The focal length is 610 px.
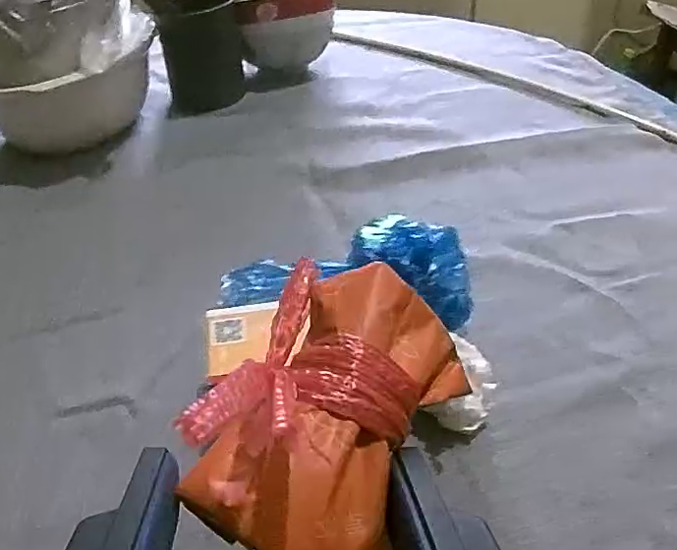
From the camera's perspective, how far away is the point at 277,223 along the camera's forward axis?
16.48 inches

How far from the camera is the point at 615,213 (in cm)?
43.5

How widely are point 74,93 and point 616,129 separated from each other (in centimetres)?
49.0

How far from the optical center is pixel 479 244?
0.40m

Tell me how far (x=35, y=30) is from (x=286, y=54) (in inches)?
9.57

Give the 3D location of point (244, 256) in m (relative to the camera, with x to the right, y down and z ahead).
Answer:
(-0.062, -0.012, 0.393)

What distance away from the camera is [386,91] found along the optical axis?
0.57m

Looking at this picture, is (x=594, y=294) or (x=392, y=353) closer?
(x=392, y=353)

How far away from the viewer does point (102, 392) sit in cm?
30.9

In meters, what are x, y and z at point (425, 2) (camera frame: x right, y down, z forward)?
(0.246, -0.727, 1.491)

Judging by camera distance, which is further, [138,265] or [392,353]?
[138,265]

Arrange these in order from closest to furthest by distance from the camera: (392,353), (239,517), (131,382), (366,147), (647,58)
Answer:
(239,517) → (392,353) → (131,382) → (366,147) → (647,58)

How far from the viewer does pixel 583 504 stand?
26.3 centimetres

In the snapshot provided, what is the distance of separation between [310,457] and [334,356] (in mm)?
22

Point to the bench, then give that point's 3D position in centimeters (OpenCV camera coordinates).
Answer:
[619, 245], at (20.5, -2.3, 40.5)

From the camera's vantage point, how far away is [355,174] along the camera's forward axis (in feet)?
1.52

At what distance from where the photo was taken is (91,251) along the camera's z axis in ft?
1.31

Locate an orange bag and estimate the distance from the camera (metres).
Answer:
[334, 432], 0.111 metres

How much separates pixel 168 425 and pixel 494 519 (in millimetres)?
170
